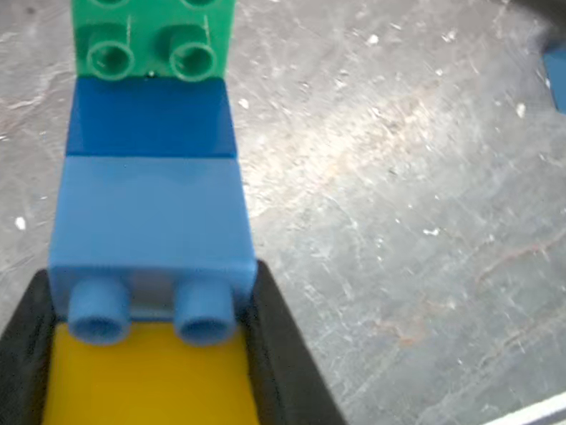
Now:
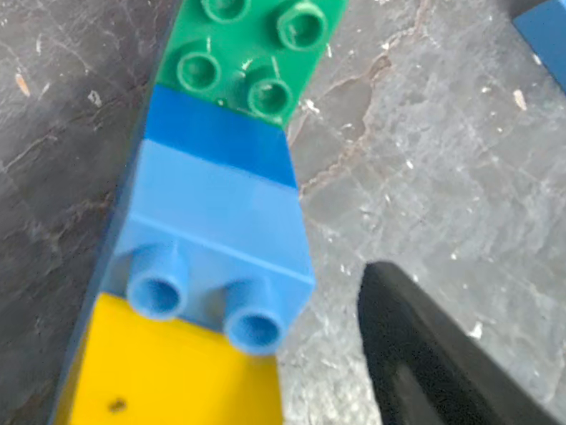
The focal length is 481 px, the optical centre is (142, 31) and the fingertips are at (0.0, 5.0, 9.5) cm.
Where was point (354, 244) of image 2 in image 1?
[379, 187]
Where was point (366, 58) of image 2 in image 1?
[422, 81]
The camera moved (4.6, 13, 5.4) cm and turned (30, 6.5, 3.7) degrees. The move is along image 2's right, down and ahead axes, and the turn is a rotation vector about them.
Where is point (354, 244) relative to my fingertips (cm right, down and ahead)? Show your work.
Same point in image 1: (379, 187)
Lens distortion: small
Corrected for the turn = (379, 187) rotated by (-30, -6.5, -3.7) degrees = (412, 516)
Disparity in y = 516 − 244 = 272 px
Pixels from centre = 516 − 31 = 485 px
Depth = (focal length × move down − pixels from centre × move ahead) / disparity = (481 × 13 − 485 × 5.4) / 272 = (6253 − 2619) / 272 = 3634 / 272 = 13.4 cm
Right of the camera ≈ 5.9 cm
Down from the camera ≈ 5.5 cm
Offset = (right, down, depth) − fingertips = (5.9, 5.5, 13.4) − (0.0, 5.0, 9.5) = (5.9, 0.5, 3.9) cm
Would the fingertips close on that exact spot? no
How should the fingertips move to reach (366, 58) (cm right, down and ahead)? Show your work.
Same point in image 1: (422, 81)
Lens distortion: small
Corrected for the turn = (422, 81) rotated by (-30, -6.5, -3.7) degrees = (412, 344)
Disparity in y = 344 − 58 = 286 px
Pixels from centre = 344 − 31 = 313 px
Depth = (focal length × move down − pixels from centre × move ahead) / disparity = (481 × 13 − 313 × 5.4) / 286 = (6253 − 1690.2) / 286 = 4562.8 / 286 = 16.0 cm
Right of the camera = (x − centre x) × depth / focal length = (366 − 142) × 16.0 / 481 = 7.5 cm
Down from the camera = (y − centre y) × depth / focal length = (58 − 31) × 16.0 / 481 = 0.9 cm
Offset = (right, down, depth) − fingertips = (7.5, 0.9, 16.0) − (0.0, 5.0, 9.5) = (7.5, -4.1, 6.5) cm
Would the fingertips close on that exact spot? no
